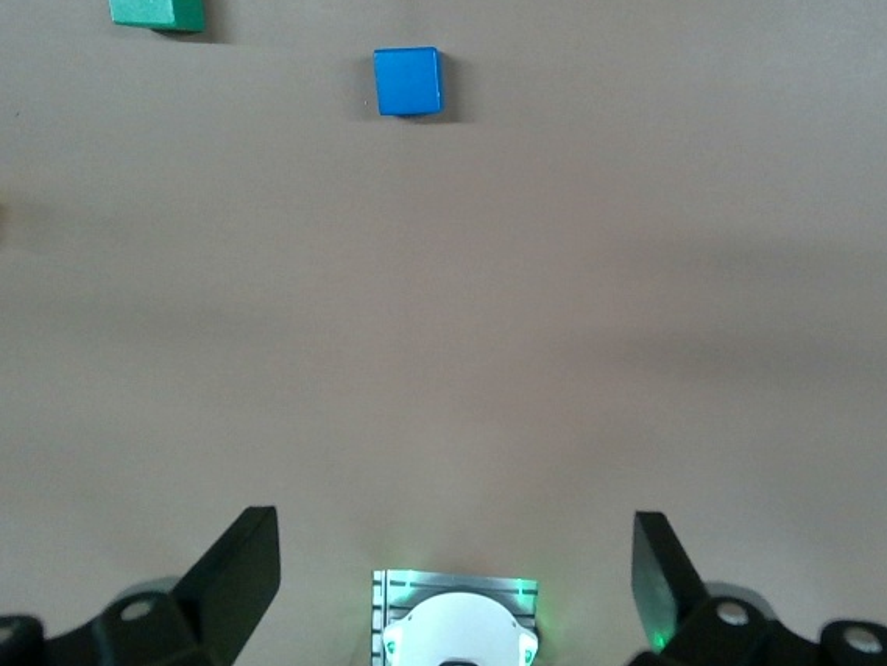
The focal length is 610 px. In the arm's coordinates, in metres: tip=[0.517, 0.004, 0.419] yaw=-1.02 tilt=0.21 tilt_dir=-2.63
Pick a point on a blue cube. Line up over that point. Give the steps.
Blue cube: at (407, 72)
Going straight down, the gripper lands at: (489, 224)
Gap right in the picture ~ -0.062 m
Gap up in the picture ~ 0.132 m
Picture right, in the arm's axes = (cos(yaw), sin(yaw)) = (cos(-1.02), sin(-1.02)) = (0.523, -0.852)
Picture up, in the arm's axes = (-sin(yaw), cos(yaw)) = (0.852, 0.523)
Move = gap right * picture right + gap up * picture up = -0.062 * (0.523, -0.852) + 0.132 * (0.852, 0.523) = (0.080, 0.122) m
Target = tip + move = (0.517, 0.004) + (0.080, 0.122) = (0.597, 0.126) m
Distance to move = sqrt(0.080**2 + 0.122**2) = 0.146 m
Lined up before moving (within 0.02 m)? 0.146 >= 0.02, so no
